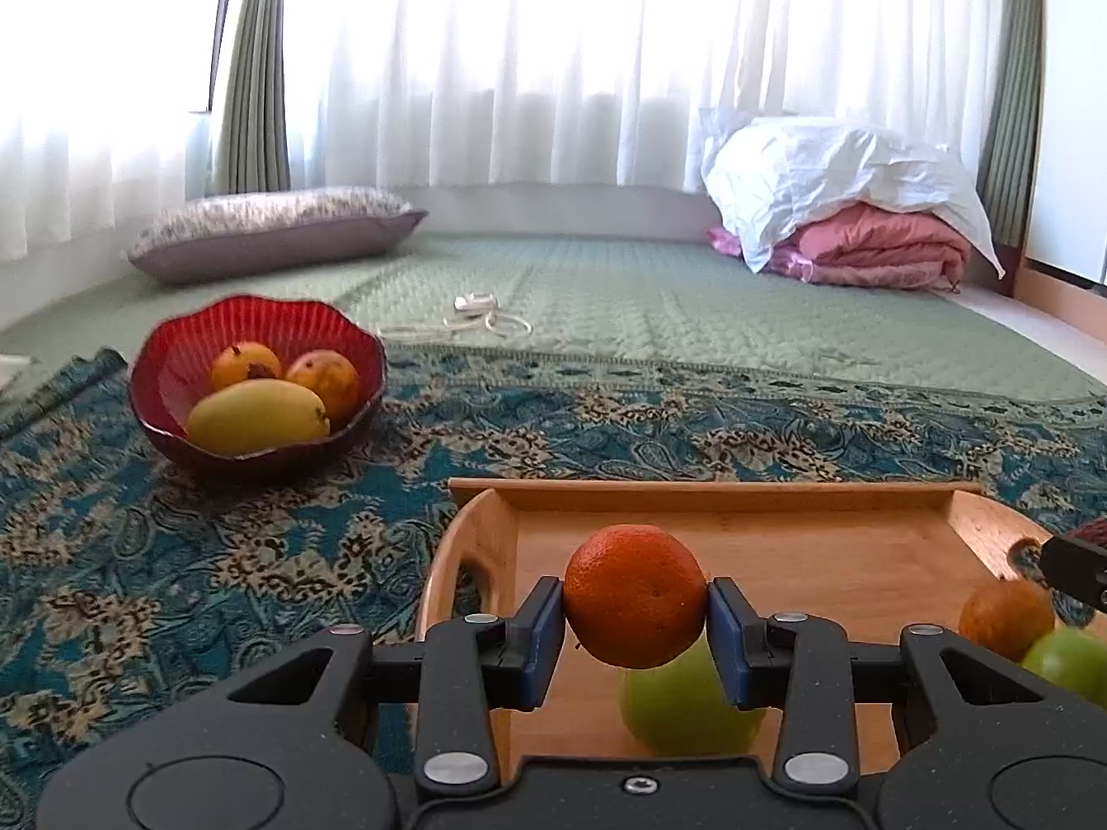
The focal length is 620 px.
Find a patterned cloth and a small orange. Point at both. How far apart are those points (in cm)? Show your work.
Patterned cloth: at (132, 585), depth ~ 25.9 cm
Small orange: at (635, 589), depth ~ 14.2 cm
Difference across the image ~ 29.8 cm
Depth difference = 25.9 - 14.2 = 11.7 cm
Total distance = sqrt(difference across the image**2 + depth difference**2) = sqrt(29.8**2 + 11.7**2) = 32.0 cm
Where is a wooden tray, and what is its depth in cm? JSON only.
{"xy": [879, 560], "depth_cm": 35.4}
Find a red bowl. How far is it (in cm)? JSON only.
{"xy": [169, 377], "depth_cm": 37.6}
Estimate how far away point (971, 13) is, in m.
1.351
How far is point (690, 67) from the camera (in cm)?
143.5
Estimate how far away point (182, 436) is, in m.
0.354
